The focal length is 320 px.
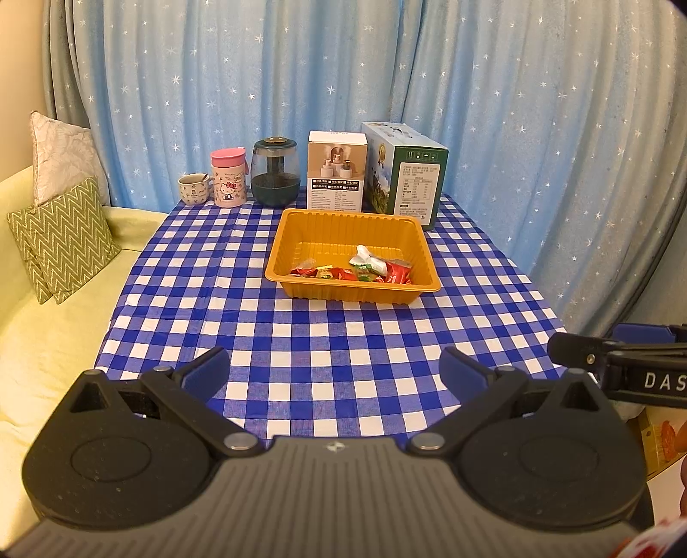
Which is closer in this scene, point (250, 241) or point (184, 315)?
point (184, 315)

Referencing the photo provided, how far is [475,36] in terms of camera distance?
0.683 meters

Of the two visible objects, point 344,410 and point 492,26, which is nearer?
point 344,410

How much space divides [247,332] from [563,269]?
3.815ft

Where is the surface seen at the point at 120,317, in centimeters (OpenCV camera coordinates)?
(-36.2, 7.7, 44.9)

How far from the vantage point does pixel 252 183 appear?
30.03 inches

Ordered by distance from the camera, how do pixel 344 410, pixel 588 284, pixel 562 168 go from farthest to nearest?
pixel 588 284
pixel 562 168
pixel 344 410

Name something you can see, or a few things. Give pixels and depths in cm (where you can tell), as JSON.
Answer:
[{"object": "white box", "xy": [337, 171], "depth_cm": 70.5}, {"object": "pale yellow sofa", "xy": [43, 343]}, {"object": "green box", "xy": [408, 176], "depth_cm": 63.9}, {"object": "table", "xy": [300, 343], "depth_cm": 45.4}, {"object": "pink-lidded Hello Kitty tumbler", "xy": [229, 178], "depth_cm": 73.5}, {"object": "blue star-print curtain", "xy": [515, 128], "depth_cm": 80.9}]

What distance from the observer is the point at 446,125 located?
2.876 ft

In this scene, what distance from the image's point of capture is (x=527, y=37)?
2.020 feet

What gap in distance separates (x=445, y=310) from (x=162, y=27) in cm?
120.9

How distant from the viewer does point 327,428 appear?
13.77 inches

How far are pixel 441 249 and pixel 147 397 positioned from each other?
66.4cm

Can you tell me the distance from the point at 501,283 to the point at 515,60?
0.682 m

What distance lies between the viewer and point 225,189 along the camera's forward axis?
0.748 meters

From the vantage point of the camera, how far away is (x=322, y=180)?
71.6cm

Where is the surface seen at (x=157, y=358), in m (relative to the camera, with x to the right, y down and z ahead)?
(-0.256, 0.126, 0.401)

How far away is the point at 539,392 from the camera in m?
0.074
